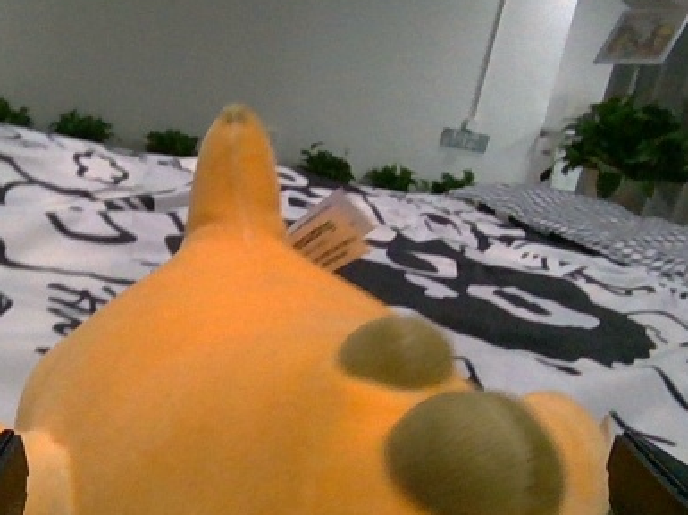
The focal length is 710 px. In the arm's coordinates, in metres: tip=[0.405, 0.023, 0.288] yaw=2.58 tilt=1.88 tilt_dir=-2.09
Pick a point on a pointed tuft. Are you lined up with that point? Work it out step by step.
Pointed tuft: at (236, 168)
Spot straight below the gripper: (310, 457)
Gap right in the image ≈ -0.019 m
Gap up in the image ≈ 0.149 m
Image right, in the arm's axes = (cos(yaw), sin(yaw)) = (cos(2.58), sin(2.58)) = (-0.846, 0.533)
Image up, in the arm's axes = (-sin(yaw), cos(yaw)) = (-0.533, -0.846)
Move = gap right × image right + gap up × image up = -0.019 × (-0.846, 0.533) + 0.149 × (-0.533, -0.846) = (-0.063, -0.136) m
Goal = tip + move = (0.405, 0.023) + (-0.063, -0.136) = (0.342, -0.113) m
Distance to move = √((-0.063)² + (-0.136)²) = 0.150 m
Lined up (within 0.02 m)? 0.150 ≥ 0.02, so no
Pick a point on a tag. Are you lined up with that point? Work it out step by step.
Tag: at (329, 227)
Spot straight below the gripper: (310, 457)
Gap right in the image ≈ 0.017 m
Gap up in the image ≈ 0.164 m
Image right, in the arm's axes = (cos(yaw), sin(yaw)) = (cos(2.58), sin(2.58)) = (-0.846, 0.533)
Image up, in the arm's axes = (-sin(yaw), cos(yaw)) = (-0.533, -0.846)
Move = gap right × image right + gap up × image up = 0.017 × (-0.846, 0.533) + 0.164 × (-0.533, -0.846) = (-0.102, -0.130) m
Goal = tip + move = (0.405, 0.023) + (-0.102, -0.130) = (0.303, -0.107) m
Distance to move = √((-0.102)² + (-0.130)²) = 0.165 m
Lined up (within 0.02 m)? 0.165 ≥ 0.02, so no
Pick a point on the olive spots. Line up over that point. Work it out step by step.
Olive spots: at (478, 462)
Spot straight below the gripper: (310, 457)
Gap right in the image ≈ 0.017 m
Gap up in the image ≈ -0.016 m
Image right, in the arm's axes = (cos(yaw), sin(yaw)) = (cos(2.58), sin(2.58)) = (-0.846, 0.533)
Image up, in the arm's axes = (-sin(yaw), cos(yaw)) = (-0.533, -0.846)
Move = gap right × image right + gap up × image up = 0.017 × (-0.846, 0.533) + (-0.016) × (-0.533, -0.846) = (-0.006, 0.023) m
Goal = tip + move = (0.405, 0.023) + (-0.006, 0.023) = (0.399, 0.046) m
Distance to move = √((-0.006)² + 0.023²) = 0.024 m
Lined up before the move (within 0.02 m)? 0.024 ≥ 0.02, so no
